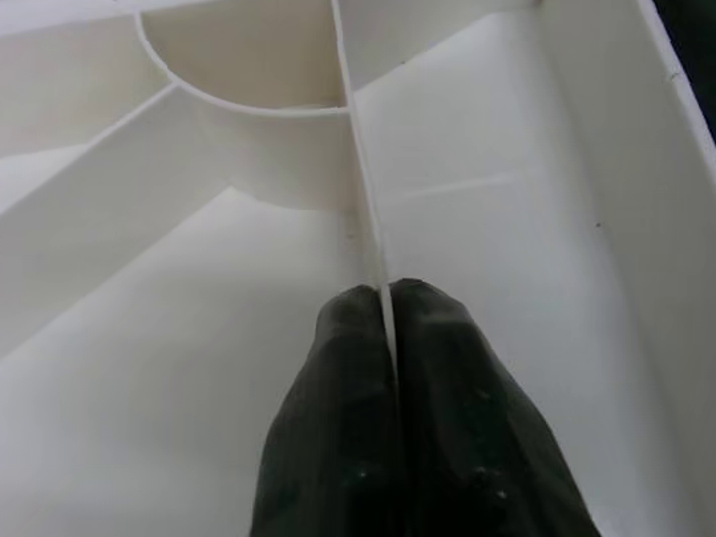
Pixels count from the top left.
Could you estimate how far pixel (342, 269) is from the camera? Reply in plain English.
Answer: Approximately 117mm.
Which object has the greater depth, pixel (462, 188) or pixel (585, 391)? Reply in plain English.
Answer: Pixel (462, 188) is farther.
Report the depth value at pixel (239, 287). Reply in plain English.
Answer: 121mm, roughly.
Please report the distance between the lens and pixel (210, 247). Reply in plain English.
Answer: Close to 127mm.
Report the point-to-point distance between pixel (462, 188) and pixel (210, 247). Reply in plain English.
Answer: It comes to 61mm.
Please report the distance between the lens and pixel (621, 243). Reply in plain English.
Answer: It's 118mm away.
